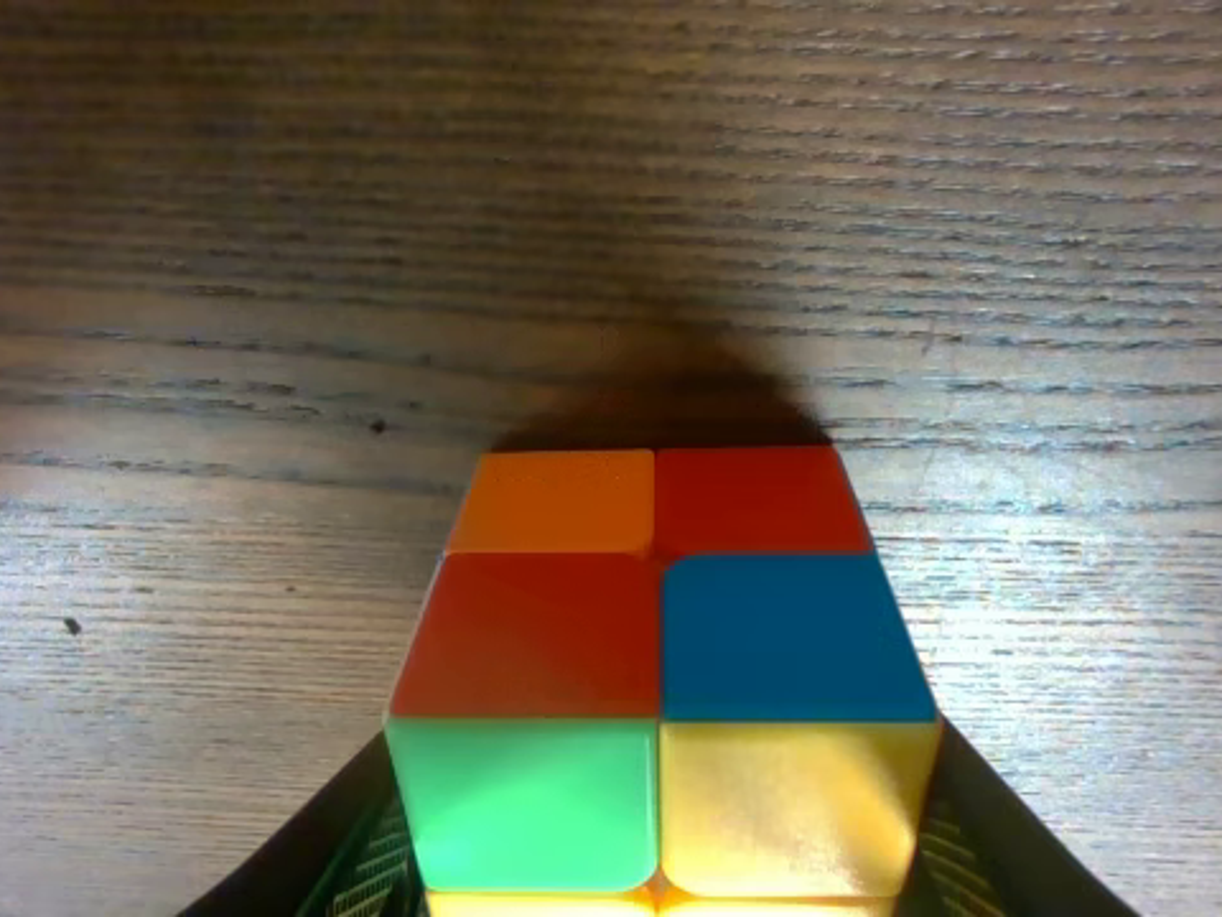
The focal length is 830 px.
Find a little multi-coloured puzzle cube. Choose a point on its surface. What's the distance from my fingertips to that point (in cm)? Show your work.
Where the fingertips would meet: at (624, 759), depth ≈ 9.5 cm
Little multi-coloured puzzle cube: at (665, 717), depth ≈ 7.0 cm
Ahead = object depth − fingertip depth = 7.0 − 9.5 = -2.5 cm
Right of the fingertips ≈ 0.4 cm
Down from the fingertips ≈ -1.3 cm
Distance = √(ahead² + right² + down²) = √((-2.5)² + 0.4² + (-1.3)²) = 2.8 cm
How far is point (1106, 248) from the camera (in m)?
0.101
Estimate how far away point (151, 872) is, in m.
0.169
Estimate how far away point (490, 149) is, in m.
0.097
